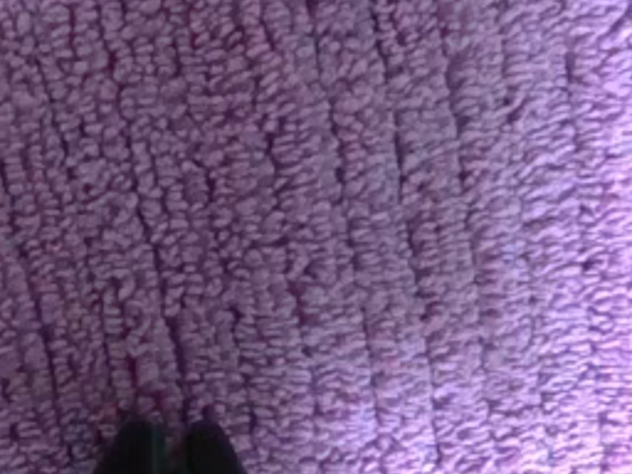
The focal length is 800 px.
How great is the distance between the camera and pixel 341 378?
9.8 cm

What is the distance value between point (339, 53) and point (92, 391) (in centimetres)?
4.7

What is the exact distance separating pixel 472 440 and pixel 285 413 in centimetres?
2.5

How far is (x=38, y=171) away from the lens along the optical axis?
0.266ft

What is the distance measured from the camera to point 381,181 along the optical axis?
9.4cm

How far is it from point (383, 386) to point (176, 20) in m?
0.050

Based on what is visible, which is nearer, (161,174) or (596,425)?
(161,174)

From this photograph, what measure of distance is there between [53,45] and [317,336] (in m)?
0.045

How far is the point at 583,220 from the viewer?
10.4cm

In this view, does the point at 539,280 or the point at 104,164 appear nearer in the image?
the point at 104,164

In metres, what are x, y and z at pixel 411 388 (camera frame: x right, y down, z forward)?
(0.011, 0.018, 0.102)

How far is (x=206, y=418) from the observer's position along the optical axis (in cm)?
9.4

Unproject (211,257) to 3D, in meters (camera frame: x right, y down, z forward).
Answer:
(-0.012, 0.002, 0.089)

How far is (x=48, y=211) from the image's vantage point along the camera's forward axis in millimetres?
82

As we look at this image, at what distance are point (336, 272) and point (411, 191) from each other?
0.013m

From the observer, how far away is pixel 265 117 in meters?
0.088

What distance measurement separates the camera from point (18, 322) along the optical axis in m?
0.084

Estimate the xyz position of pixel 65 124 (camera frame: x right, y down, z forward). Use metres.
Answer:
(-0.026, -0.012, 0.081)

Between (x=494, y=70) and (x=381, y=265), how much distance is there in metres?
0.026

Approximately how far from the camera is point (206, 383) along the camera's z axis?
9.3 centimetres
